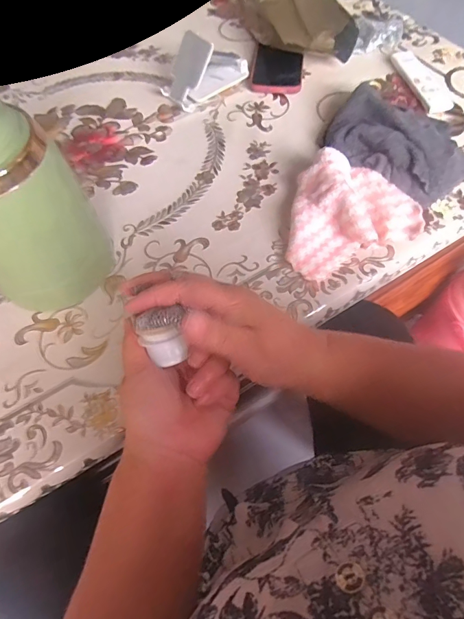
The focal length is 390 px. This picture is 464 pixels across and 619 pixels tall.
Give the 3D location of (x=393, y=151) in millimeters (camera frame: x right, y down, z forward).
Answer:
(211, -206, 508)

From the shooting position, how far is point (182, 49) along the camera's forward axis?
57.0cm

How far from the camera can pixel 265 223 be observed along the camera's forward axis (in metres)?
0.491

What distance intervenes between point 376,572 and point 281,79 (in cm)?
65.6

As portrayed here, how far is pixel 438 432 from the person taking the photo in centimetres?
31.3

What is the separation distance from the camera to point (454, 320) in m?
0.685

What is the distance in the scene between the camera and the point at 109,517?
26.3cm

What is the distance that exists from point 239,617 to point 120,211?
44.3 cm

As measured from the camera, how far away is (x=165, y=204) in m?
0.509

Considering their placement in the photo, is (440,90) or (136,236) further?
(440,90)

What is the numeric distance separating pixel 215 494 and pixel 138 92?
29.47 inches

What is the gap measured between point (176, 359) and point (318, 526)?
0.155m

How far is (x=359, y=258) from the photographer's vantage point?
18.10 inches

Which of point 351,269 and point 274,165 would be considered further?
point 274,165

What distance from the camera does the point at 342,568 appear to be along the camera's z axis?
20.5 cm

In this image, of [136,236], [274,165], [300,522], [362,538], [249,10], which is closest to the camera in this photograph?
[362,538]

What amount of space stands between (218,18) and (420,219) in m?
0.554

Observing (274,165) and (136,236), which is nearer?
(136,236)

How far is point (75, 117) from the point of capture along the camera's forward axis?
59.9 cm

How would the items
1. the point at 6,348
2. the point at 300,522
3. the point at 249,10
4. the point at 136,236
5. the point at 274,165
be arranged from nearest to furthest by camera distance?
the point at 300,522 < the point at 6,348 < the point at 136,236 < the point at 274,165 < the point at 249,10

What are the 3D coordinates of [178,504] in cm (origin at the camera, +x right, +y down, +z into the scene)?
(-3.7, 13.4, 26.8)

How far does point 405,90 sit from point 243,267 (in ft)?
1.339

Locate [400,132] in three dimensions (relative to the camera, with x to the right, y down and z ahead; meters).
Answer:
(0.221, -0.233, 0.512)
